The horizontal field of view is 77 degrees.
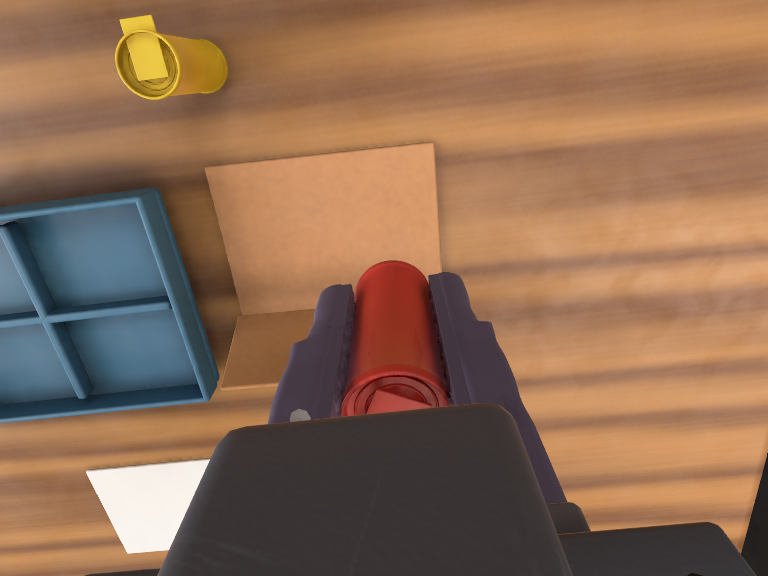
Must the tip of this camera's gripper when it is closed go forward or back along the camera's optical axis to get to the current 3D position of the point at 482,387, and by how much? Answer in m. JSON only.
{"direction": "back", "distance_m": 0.066}

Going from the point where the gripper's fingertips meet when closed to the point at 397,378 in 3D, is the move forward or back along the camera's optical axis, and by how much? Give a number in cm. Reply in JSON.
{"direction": "back", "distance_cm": 5.6}

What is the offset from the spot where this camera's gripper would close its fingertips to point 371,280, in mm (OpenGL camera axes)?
(-7, 7, 7)

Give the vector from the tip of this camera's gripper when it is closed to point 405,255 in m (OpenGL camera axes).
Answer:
(0.011, 0.026, -0.144)

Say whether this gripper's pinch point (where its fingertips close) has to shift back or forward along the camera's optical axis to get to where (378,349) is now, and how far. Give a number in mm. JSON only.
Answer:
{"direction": "back", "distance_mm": 50}

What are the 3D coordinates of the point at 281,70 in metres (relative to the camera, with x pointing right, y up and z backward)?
(-0.058, 0.123, -0.270)

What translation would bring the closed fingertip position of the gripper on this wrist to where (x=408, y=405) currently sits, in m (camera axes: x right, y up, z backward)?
(0.003, -0.023, 0.055)

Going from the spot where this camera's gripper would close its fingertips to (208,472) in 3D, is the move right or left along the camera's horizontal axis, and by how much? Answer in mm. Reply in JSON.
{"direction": "left", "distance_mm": 20}

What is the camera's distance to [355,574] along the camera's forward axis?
3.4 centimetres

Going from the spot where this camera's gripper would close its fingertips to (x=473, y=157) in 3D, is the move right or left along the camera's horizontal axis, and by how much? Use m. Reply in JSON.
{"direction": "right", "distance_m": 0.051}

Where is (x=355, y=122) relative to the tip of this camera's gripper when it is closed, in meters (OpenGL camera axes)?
(-0.020, 0.102, -0.113)

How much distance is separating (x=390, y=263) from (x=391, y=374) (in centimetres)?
6.7

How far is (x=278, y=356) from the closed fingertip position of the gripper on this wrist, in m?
0.141

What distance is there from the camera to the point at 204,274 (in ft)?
1.055

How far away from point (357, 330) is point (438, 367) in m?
0.029

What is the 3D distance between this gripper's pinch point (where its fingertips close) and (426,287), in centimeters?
1.3

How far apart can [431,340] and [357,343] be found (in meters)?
0.020

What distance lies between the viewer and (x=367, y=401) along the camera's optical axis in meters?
0.115

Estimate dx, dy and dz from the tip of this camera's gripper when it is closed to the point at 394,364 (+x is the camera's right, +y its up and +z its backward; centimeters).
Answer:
(-0.1, -1.3, 5.9)

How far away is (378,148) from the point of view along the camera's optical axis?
0.935 feet
